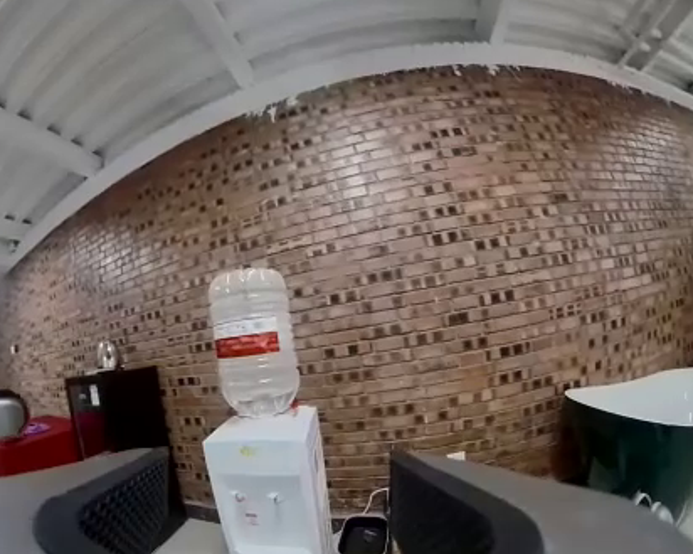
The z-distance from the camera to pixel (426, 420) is 1.08m.
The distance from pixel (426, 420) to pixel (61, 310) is 2.76m.
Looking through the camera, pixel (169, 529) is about 0.76m away.
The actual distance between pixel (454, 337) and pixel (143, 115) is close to 2.52m.
